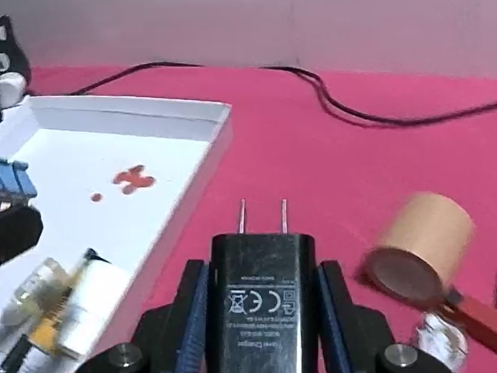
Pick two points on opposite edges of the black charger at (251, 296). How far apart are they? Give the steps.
Actual span ≈ 2.7 cm
Edge pixels: (208, 297), (312, 295)
Span in the image = √((312 − 208)² + (297 − 295)²) = 104 px
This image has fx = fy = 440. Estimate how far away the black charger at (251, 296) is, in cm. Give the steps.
Depth = focal length × actual span ÷ span in the image = 440 × 2.7 ÷ 104 = 11.4 cm
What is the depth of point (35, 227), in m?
0.152
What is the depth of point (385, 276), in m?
0.240
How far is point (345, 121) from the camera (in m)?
0.397
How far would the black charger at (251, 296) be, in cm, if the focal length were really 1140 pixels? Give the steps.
Depth = focal length × actual span ÷ span in the image = 1140 × 2.7 ÷ 104 = 29.6 cm
